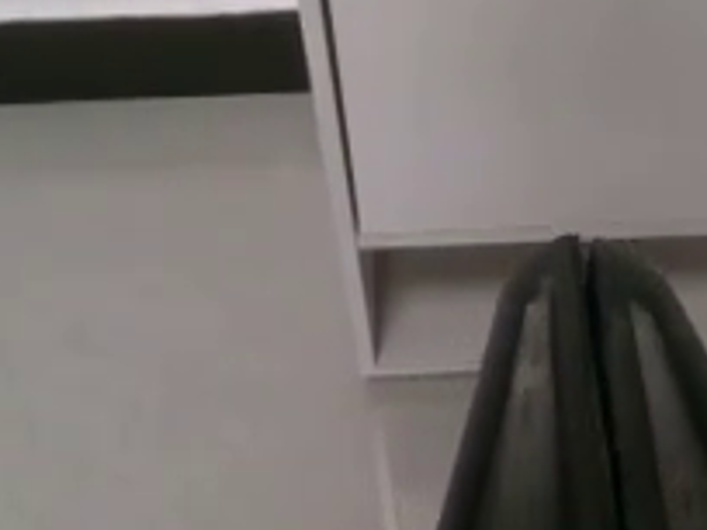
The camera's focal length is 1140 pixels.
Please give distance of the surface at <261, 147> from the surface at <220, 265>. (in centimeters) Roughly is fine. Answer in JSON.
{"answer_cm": 8}
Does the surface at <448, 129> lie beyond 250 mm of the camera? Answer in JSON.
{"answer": true}
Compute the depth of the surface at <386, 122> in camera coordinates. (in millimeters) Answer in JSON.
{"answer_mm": 442}
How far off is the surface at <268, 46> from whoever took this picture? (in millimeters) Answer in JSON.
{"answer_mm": 672}
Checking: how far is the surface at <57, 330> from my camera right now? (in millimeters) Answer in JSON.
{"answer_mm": 613}
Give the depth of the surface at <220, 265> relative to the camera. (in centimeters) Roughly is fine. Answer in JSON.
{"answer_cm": 63}
